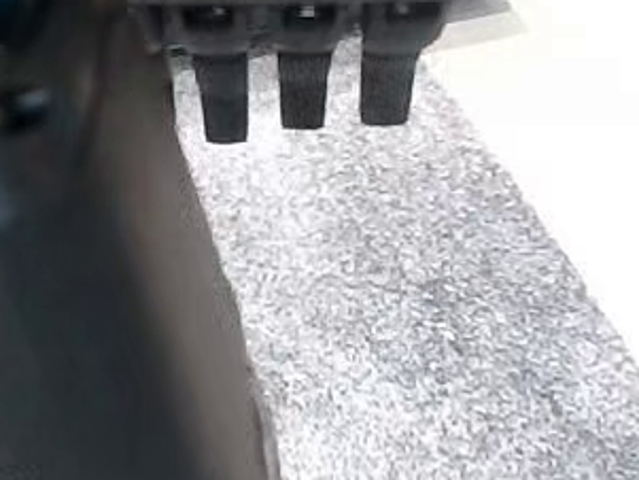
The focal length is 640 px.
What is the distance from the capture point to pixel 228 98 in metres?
0.152

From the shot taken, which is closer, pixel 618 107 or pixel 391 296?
pixel 391 296

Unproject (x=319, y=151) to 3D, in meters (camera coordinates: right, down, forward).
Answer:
(-0.001, -0.079, 0.561)

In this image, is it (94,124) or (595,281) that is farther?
(595,281)

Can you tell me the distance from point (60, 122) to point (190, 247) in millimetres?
27

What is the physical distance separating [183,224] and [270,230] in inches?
17.29

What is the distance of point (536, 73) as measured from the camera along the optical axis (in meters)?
0.648

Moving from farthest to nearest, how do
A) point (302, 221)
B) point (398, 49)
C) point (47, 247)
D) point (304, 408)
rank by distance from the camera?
point (302, 221), point (304, 408), point (398, 49), point (47, 247)

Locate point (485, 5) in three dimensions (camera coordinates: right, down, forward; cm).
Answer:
(17.5, -25.2, 68.9)

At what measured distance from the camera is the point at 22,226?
0.058 metres

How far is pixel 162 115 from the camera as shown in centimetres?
7.5

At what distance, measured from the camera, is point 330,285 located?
1.649 ft

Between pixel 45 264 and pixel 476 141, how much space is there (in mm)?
567

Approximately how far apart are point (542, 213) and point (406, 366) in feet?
0.616

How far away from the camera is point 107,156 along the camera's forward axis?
0.063 meters

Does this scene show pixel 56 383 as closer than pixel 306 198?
Yes

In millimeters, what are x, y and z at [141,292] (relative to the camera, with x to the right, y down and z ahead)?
(-20, 6, 71)

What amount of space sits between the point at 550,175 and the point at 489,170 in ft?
0.178

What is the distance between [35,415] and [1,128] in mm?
35

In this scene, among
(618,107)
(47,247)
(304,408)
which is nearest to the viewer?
(47,247)

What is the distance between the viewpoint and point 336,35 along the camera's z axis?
116mm

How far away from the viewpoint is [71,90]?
5.8cm

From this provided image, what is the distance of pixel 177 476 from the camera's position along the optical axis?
0.280 feet
